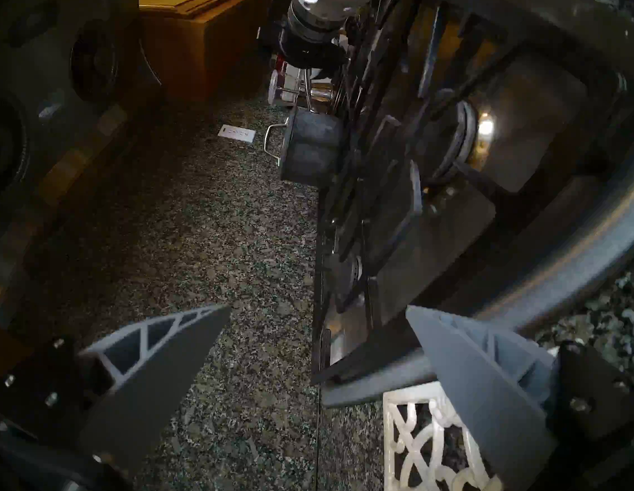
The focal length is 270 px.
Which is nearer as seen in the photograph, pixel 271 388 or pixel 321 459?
pixel 321 459

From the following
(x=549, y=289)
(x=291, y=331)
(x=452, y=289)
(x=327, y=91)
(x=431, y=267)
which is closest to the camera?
(x=549, y=289)

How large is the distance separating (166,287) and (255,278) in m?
0.176

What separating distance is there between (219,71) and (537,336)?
122.8 centimetres

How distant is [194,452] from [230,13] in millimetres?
1347

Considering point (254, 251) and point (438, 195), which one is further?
point (254, 251)

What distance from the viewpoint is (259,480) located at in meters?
0.371

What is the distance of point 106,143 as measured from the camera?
635 mm

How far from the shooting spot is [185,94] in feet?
2.958

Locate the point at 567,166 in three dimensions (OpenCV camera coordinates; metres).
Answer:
(0.093, -0.029, 0.085)

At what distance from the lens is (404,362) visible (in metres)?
0.235

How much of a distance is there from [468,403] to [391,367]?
0.671 feet

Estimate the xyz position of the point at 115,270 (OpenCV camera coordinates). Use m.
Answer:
(-0.405, 0.052, 0.504)

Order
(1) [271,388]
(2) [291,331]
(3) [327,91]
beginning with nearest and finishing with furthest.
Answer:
(1) [271,388] < (2) [291,331] < (3) [327,91]

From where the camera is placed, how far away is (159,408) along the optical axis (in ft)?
0.235

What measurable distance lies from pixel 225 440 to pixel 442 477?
381 mm

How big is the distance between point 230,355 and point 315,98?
0.692m

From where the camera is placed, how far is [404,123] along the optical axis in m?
0.272

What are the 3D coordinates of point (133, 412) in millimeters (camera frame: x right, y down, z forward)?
(-47, 43, 61)

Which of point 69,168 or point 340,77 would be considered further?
point 340,77

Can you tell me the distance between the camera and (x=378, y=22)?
39.7 cm

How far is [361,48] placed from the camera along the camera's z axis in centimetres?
52.8

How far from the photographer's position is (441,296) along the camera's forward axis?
155 millimetres
